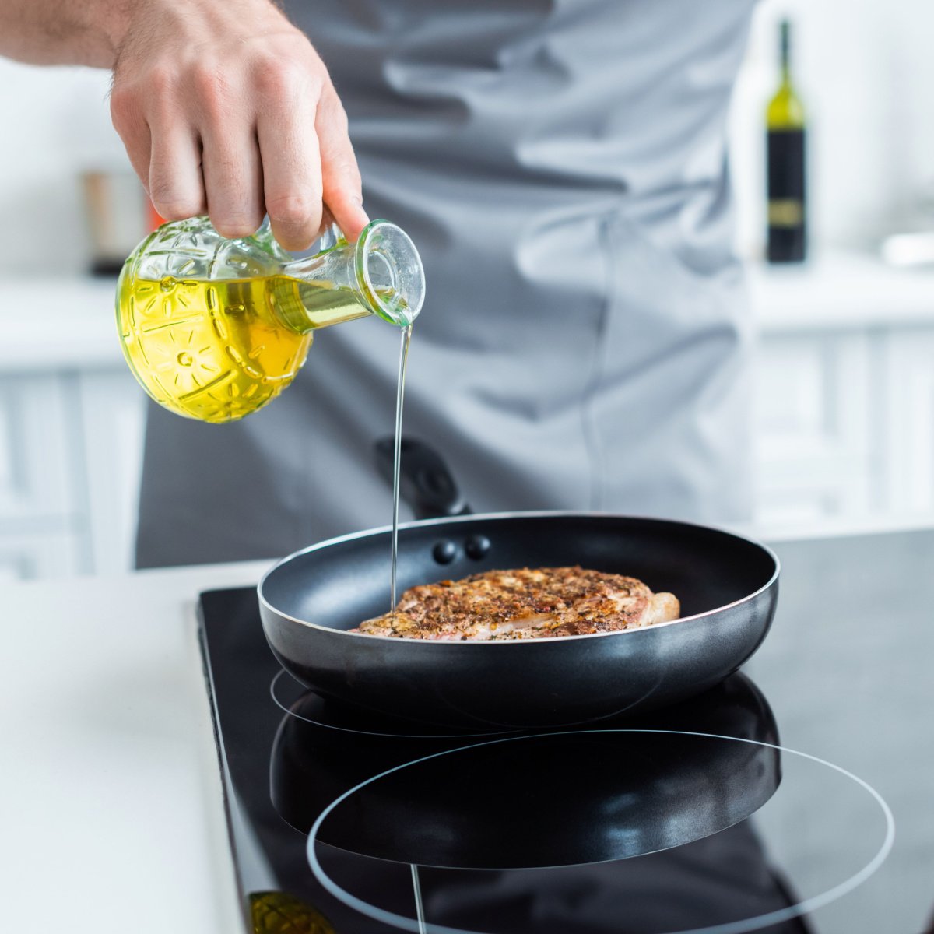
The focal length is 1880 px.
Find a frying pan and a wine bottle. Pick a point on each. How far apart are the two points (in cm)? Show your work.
Frying pan: pixel (519, 665), depth ~ 80.0 cm
Wine bottle: pixel (786, 165), depth ~ 224.7 cm
Gap in the image plane ~ 57.2 cm
Depth gap = 224.7 - 80.0 = 144.7 cm
Straight-line distance = sqrt(gap in the image plane**2 + depth gap**2) = sqrt(57.2**2 + 144.7**2) = 155.6 cm
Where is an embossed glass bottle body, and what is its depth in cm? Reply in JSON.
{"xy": [248, 310], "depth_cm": 95.6}
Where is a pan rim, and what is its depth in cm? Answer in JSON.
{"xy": [510, 517], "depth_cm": 106.4}
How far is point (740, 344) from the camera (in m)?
1.44
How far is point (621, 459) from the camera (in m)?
1.41
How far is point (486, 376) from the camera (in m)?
1.37
